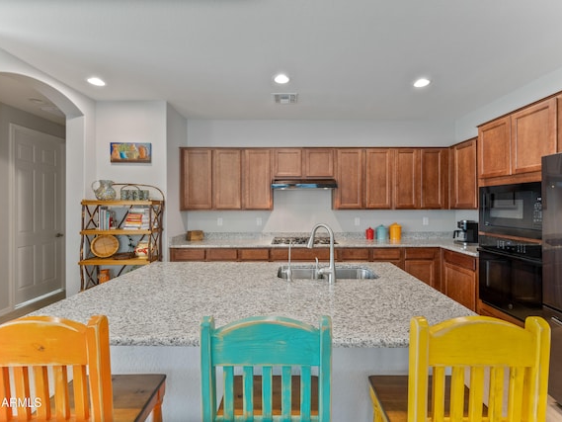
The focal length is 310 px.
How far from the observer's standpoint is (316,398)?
118 centimetres

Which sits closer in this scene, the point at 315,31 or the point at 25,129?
the point at 315,31

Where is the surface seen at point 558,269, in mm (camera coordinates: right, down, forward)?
(1724, 362, 1919)

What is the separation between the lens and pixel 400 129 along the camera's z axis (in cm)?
441

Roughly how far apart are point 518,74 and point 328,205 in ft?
8.18

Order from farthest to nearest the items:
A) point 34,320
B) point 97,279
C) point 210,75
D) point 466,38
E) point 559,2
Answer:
point 97,279 → point 210,75 → point 466,38 → point 559,2 → point 34,320

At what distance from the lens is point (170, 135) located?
3810 millimetres

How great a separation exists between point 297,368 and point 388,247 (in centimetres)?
268

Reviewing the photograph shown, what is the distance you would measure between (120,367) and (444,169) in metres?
4.17

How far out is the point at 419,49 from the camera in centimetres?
239

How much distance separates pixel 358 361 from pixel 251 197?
3011mm

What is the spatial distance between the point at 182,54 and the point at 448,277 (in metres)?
3.60

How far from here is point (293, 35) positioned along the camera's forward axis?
7.22 feet

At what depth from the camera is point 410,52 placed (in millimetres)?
2436

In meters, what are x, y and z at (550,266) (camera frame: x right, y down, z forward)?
(1.73, 0.36, 1.99)

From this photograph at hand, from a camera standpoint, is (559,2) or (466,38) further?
(466,38)

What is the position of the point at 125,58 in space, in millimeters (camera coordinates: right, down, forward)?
(-1271, -1248, 2600)

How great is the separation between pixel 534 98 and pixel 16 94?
17.8 feet

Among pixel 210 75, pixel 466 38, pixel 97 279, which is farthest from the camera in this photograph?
pixel 97 279

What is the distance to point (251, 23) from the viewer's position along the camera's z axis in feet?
6.81

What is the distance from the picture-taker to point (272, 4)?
188cm

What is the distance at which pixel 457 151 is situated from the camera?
3941 millimetres

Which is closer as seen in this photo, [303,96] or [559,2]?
[559,2]
